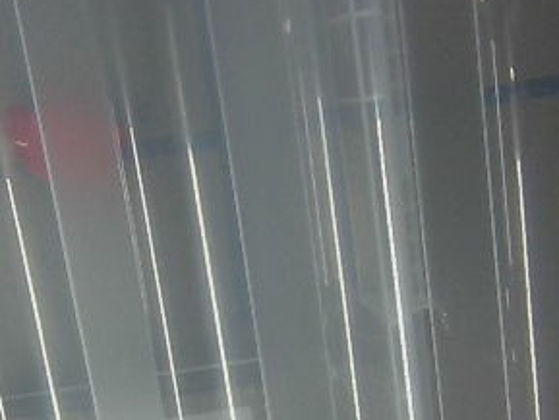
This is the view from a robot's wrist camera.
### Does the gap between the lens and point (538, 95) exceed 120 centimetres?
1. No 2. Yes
1

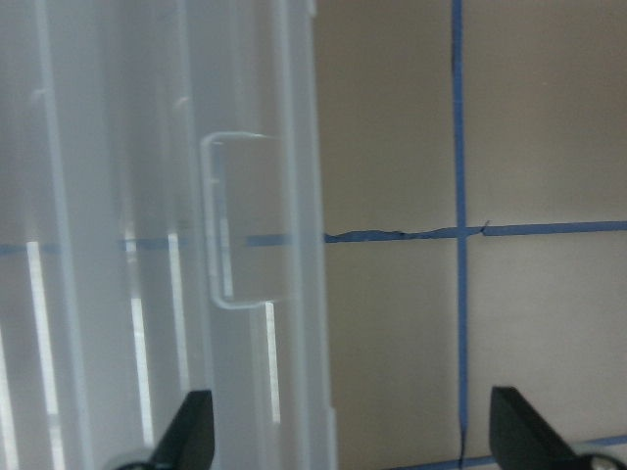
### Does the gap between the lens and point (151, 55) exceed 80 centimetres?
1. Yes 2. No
2

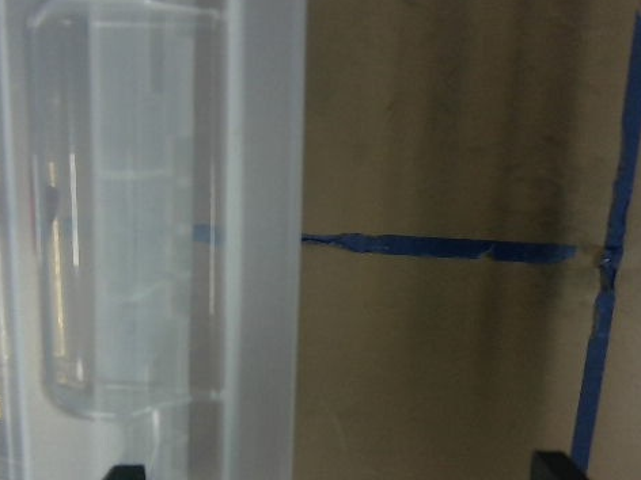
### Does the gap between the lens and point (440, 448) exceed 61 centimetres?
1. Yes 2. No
2

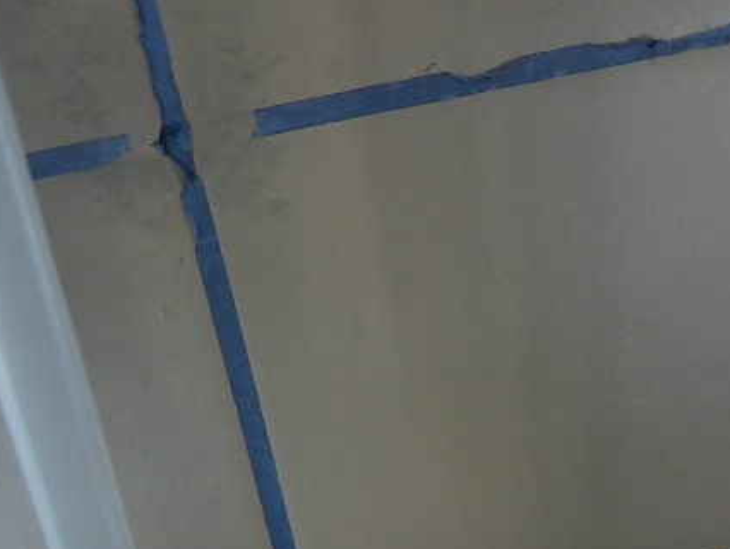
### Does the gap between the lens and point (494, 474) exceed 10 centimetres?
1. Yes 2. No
1

